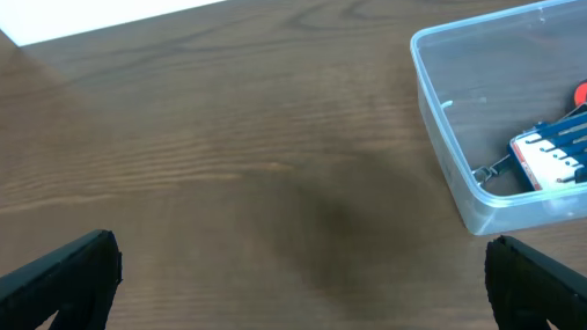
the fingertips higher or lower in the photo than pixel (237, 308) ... higher
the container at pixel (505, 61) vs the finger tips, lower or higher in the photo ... higher
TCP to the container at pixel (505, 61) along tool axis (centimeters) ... 34.3
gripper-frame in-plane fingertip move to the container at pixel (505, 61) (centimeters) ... right 22.9, then down 5.4
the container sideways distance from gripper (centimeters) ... right 22.9
